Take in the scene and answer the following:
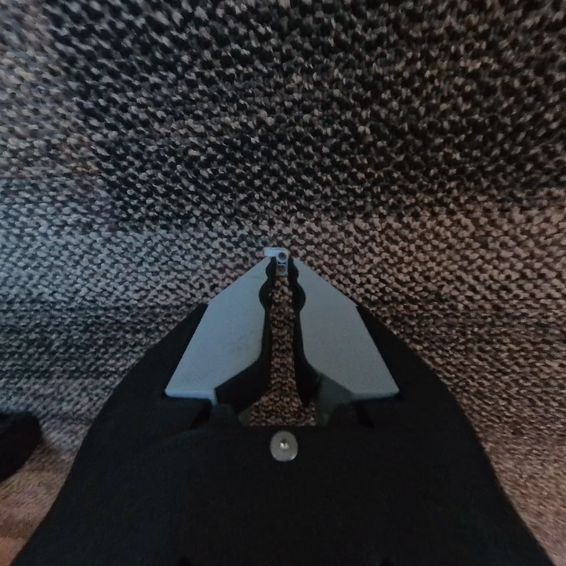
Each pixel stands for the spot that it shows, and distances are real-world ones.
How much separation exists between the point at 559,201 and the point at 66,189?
30.6cm

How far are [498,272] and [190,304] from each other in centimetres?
22.2

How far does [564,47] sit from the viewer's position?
112 mm

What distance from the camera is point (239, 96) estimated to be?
0.13m

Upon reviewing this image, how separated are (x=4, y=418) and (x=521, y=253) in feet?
1.61

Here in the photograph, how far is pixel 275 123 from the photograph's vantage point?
133 mm

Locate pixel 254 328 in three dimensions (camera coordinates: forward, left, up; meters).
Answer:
(0.084, 0.010, -0.016)

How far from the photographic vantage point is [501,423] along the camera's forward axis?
22.2cm

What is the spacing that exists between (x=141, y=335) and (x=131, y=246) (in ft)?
0.26

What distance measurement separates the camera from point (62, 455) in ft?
0.95

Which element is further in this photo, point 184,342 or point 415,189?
point 415,189

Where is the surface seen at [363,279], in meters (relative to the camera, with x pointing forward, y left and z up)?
(0.170, -0.057, 0.003)

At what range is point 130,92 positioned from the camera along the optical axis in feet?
0.43

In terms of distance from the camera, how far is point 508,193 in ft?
0.46

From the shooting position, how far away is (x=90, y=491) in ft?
0.15

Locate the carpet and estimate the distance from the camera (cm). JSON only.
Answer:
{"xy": [275, 122], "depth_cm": 13.3}

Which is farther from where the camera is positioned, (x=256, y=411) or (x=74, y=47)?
(x=256, y=411)

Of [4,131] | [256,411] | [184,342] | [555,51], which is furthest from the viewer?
[256,411]
